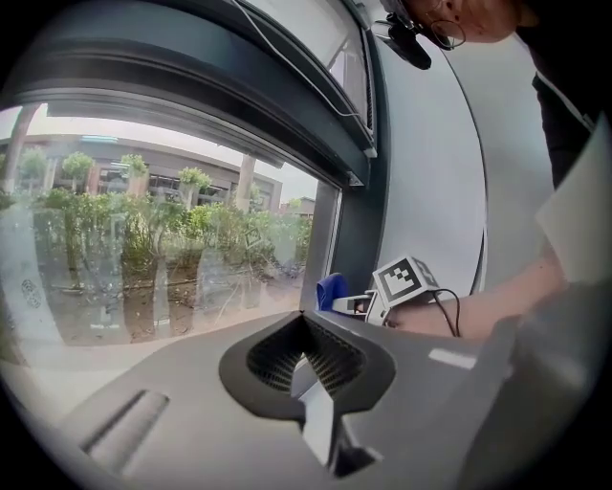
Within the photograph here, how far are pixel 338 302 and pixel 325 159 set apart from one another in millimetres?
279

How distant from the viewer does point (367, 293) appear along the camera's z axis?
0.223 meters

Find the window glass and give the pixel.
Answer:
[172,258]

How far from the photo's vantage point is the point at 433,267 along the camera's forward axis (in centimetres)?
27.6

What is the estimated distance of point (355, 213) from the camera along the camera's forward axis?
1.212 feet

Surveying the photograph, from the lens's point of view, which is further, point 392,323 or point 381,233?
point 381,233

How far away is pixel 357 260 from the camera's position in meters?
0.373

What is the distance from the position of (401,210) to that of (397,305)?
0.262 metres

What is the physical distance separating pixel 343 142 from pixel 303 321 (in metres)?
0.275

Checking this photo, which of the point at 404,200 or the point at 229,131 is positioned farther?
the point at 404,200

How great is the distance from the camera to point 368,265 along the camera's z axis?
0.358m

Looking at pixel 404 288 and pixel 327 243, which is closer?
pixel 404 288

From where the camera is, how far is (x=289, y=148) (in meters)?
0.210

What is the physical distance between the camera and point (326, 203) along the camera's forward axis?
1.336 ft

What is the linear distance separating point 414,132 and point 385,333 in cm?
48.9

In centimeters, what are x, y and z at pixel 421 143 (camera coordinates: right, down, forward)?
(30.9, -26.7, 27.5)

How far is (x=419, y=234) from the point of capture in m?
0.298

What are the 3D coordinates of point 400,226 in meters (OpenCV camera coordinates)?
(0.243, -0.043, 0.328)
